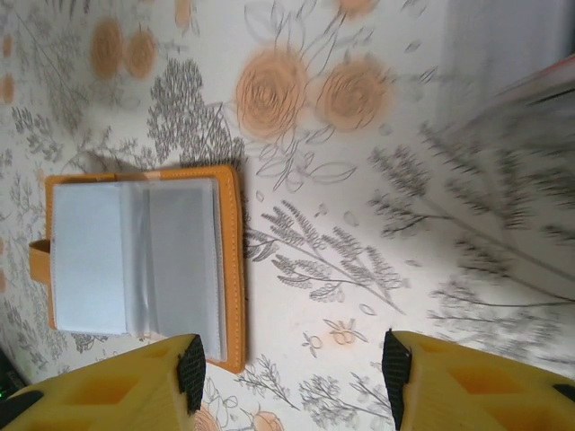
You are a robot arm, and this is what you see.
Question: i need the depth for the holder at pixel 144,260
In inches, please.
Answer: Approx. 8.2in.

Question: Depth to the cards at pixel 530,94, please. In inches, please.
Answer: Approx. 4.2in.

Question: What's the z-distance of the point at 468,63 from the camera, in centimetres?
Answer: Approx. 11.5cm.

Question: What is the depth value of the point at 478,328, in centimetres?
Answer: Approx. 11.8cm.

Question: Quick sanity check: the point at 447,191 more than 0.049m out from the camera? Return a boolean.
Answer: True

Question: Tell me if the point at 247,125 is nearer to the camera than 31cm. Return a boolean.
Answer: True

